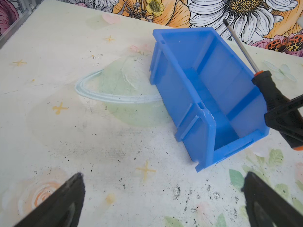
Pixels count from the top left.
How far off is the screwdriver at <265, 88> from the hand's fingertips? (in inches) 7.4 inches
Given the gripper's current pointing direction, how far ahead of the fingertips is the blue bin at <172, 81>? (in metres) 0.217 metres
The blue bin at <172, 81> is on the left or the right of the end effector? right
